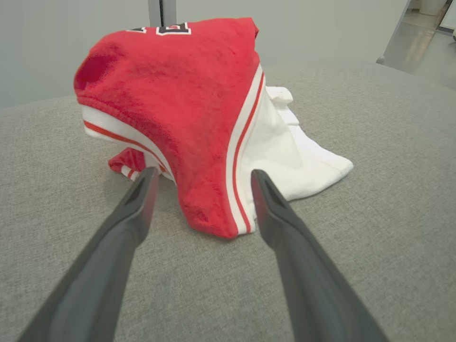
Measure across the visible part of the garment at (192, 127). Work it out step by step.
Physical span ≈ 14.7 cm
Endpoints: (125, 175), (264, 78)
Span in the image = √((264 - 125)² + (175 - 78)²) = 169 px
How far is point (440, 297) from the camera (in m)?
0.147
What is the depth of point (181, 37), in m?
0.156
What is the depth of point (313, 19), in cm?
83.2
